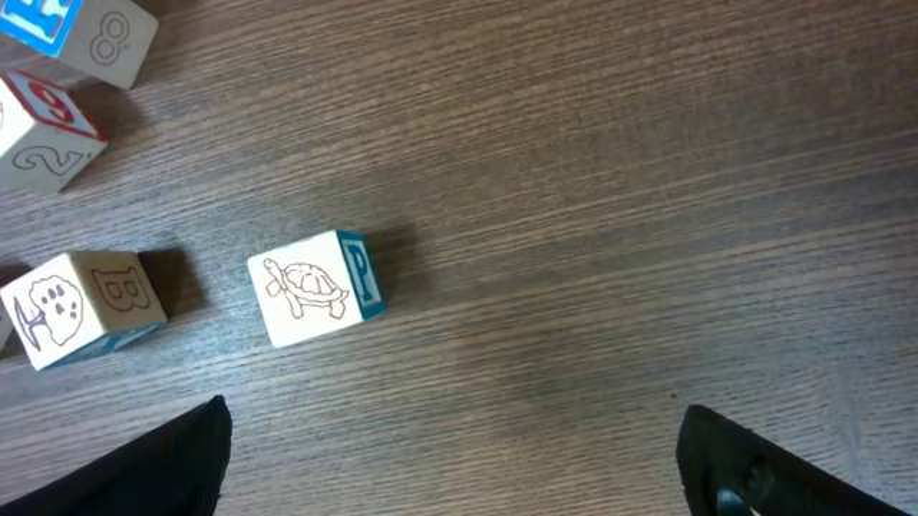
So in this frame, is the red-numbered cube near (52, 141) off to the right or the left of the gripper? Left
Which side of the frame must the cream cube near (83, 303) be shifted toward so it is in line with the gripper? Right
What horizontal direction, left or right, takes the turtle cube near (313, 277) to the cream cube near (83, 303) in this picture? Left
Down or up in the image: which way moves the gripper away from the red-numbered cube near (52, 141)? Down
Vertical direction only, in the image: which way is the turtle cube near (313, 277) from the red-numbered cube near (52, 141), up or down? Down
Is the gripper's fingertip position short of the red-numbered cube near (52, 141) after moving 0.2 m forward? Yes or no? No
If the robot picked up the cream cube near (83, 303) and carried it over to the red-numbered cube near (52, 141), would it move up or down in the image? Up
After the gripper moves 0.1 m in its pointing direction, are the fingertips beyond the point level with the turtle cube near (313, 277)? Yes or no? Yes
